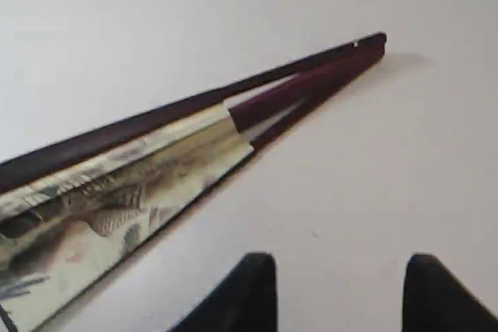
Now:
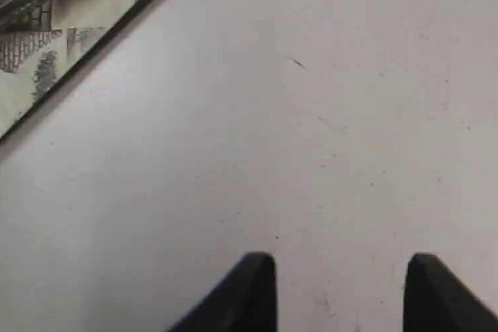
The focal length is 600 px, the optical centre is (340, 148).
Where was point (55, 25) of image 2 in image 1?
[142, 205]
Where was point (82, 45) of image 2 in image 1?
[160, 219]
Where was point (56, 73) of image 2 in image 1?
[139, 238]
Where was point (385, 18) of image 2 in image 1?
[376, 209]
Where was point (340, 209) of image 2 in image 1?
out of view
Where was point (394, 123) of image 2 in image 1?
[380, 283]
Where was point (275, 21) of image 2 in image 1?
[299, 208]
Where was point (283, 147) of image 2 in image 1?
[298, 297]
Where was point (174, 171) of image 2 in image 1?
hidden
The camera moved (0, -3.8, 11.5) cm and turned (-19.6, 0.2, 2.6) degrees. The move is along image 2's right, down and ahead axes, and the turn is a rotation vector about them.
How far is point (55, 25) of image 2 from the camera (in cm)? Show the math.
Match in image 1: (142, 205)
Lens distortion: small
Corrected for the turn = (142, 205) rotated by (19.6, -0.2, -2.6) degrees = (133, 6)
Disparity in x = 133 - 55 = 78 px
Pixels from centre = 133 - 340 = -207 px
Depth = (focal length * move right - pixels from centre * move ahead) / disparity = (600 * 0 - (-207) * 11.5) / 78 = (0 - (-2380.5)) / 78 = 2380.5 / 78 = 30.5 cm
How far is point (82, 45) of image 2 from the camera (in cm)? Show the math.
Match in image 1: (160, 219)
Lens distortion: small
Corrected for the turn = (160, 219) rotated by (19.6, -0.2, -2.6) degrees = (153, 20)
Disparity in x = 153 - 82 = 71 px
Pixels from centre = 153 - 340 = -187 px
Depth = (focal length * move right - pixels from centre * move ahead) / disparity = (600 * 0 - (-187) * 11.5) / 71 = (0 - (-2150.5)) / 71 = 2150.5 / 71 = 30.3 cm
